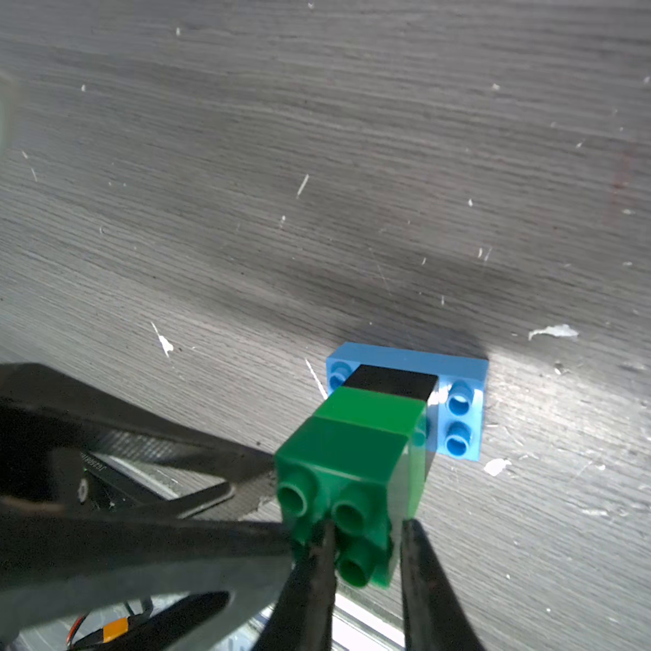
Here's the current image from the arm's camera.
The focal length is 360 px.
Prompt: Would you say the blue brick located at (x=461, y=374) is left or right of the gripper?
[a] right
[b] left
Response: [a]

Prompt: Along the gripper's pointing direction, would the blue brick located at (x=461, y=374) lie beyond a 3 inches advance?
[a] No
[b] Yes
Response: [a]

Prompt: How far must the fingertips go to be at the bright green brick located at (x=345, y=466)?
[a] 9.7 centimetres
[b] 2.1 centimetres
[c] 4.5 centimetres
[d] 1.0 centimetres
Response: [b]

